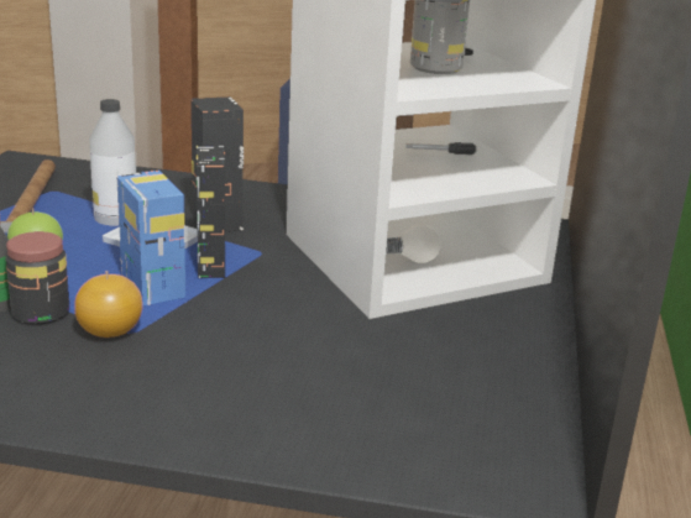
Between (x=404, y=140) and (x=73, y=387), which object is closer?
(x=73, y=387)

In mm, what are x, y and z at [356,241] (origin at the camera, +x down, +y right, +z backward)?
(-24, 16, -1278)

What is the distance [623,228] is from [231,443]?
1.560ft

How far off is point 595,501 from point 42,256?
72.6 centimetres

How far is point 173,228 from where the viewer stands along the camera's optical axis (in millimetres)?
1252

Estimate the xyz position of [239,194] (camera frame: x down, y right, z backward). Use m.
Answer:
(-0.103, -0.170, -1.494)

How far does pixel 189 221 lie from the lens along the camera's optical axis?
5.065 ft

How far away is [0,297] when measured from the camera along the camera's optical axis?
1239 millimetres

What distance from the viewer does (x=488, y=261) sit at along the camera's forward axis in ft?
4.665

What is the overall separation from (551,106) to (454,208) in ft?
0.707

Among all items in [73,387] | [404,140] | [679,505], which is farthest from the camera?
[679,505]

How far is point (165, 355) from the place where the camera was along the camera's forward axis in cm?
116.9

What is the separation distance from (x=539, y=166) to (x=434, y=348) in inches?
13.37

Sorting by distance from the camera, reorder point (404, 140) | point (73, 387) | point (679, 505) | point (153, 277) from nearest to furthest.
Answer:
point (73, 387)
point (153, 277)
point (404, 140)
point (679, 505)

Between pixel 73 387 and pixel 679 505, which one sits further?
pixel 679 505

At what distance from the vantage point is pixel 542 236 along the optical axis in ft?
4.525

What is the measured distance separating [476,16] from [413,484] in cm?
79.7

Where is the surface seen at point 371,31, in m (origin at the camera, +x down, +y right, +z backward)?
(-0.284, 0.032, -1.148)

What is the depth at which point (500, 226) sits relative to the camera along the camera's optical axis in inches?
58.15

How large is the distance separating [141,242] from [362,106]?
13.50 inches

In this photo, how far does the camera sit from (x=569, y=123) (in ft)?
4.232

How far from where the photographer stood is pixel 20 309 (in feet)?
3.965
